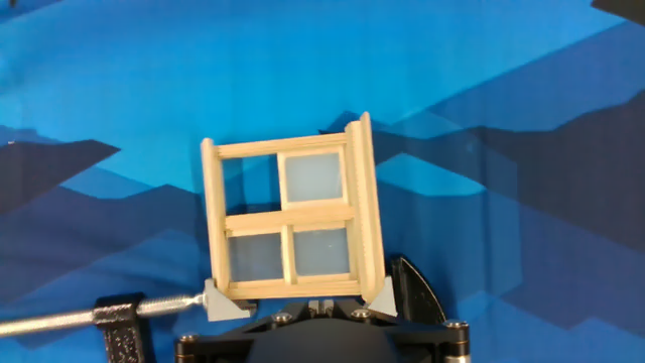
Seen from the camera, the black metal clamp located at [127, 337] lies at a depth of 38.7 centimetres.
